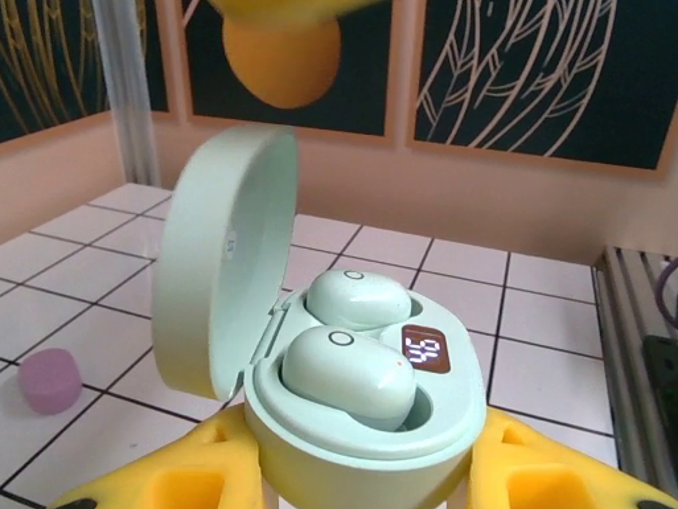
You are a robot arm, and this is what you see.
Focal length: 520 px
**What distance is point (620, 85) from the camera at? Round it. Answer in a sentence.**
The photo places point (620, 85) at a depth of 61 cm.

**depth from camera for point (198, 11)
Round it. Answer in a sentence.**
From the lens, point (198, 11) is about 74 cm away.

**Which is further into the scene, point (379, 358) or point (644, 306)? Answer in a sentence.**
Of point (379, 358) and point (644, 306), the camera is farther from point (644, 306).

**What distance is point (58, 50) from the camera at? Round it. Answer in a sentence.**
Point (58, 50) appears at a camera distance of 70 cm.

